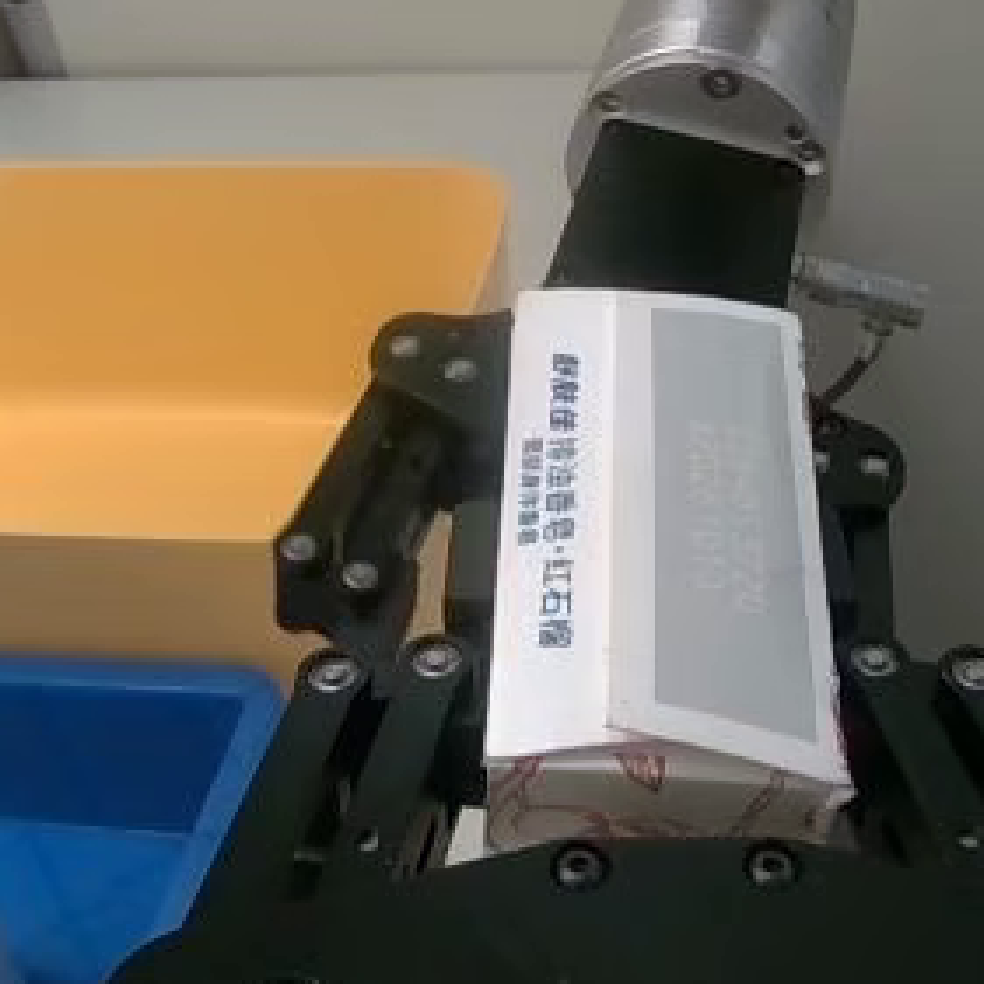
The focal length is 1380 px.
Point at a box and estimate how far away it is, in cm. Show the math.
Location: (660, 698)
Endpoints: (499, 569), (821, 569)
Span in pixels = 821 - 499 = 322 px
True span ≈ 3.4 cm
Distance from the camera = focal length · true span / span in pixels = 1380 · 3.4 / 322 = 14.6 cm
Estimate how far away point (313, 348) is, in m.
0.516
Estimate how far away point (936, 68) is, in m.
0.827
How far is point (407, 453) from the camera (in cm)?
20.2
